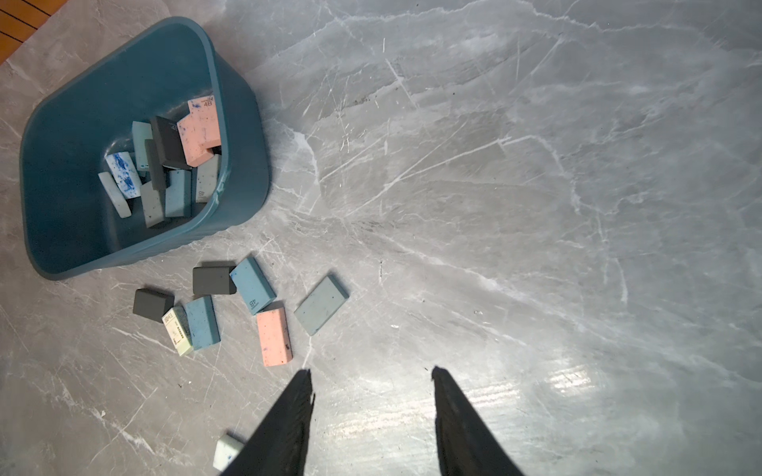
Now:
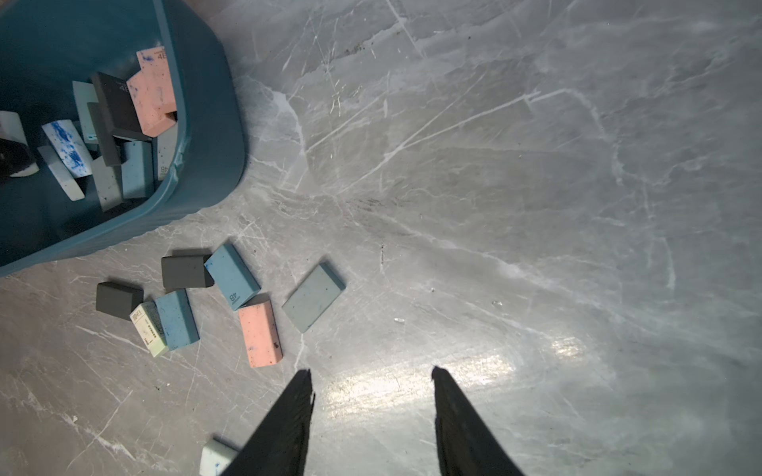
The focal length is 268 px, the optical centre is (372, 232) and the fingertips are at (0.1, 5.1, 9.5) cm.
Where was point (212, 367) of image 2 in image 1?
[230, 367]
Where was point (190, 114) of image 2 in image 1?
[231, 150]
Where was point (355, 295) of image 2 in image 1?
[357, 304]
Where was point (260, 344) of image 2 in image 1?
[273, 345]
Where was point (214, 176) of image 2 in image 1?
[244, 200]
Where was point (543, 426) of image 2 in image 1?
[520, 425]
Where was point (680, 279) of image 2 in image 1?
[632, 294]
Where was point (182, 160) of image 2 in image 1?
[223, 187]
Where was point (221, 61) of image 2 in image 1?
[253, 107]
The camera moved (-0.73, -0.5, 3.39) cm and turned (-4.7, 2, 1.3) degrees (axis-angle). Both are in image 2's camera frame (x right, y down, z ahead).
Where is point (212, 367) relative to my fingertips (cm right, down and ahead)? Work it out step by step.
Same point in image 1: (230, 367)
Lens distortion: small, but non-square pixels can throw off triangulation
Depth by eye: about 22.9 cm
Right of the camera: about -13.7 cm
Down from the camera: about 10.8 cm
From the fingertips = (right, down, depth) - fingertips = (-13.7, 10.8, 22.9) - (0.1, 5.1, 9.5) = (-13.8, 5.7, 13.4) cm
Between the fingers? no
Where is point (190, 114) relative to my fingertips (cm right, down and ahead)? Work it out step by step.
Same point in image 1: (231, 150)
Lens distortion: small
Without the rotation = (231, 150) rotated by (4.7, -2, -1.3) degrees = (212, 127)
Shift in x = 212 - 190 = 22 px
Pixels from centre = 212 - 372 = -160 px
Depth = (focal length * move right - pixels from centre * move ahead) / shift = (268 * (-0.73) - (-160) * 3.39) / 22 = (-195.64 - (-542.4)) / 22 = 346.76 / 22 = 15.8 cm
Right of the camera: about -10.8 cm
Down from the camera: about -6.5 cm
From the fingertips = (right, down, depth) - fingertips = (-10.8, -6.5, 15.8) - (0.1, 5.1, 9.5) = (-10.9, -11.6, 6.3) cm
Between the fingers? no
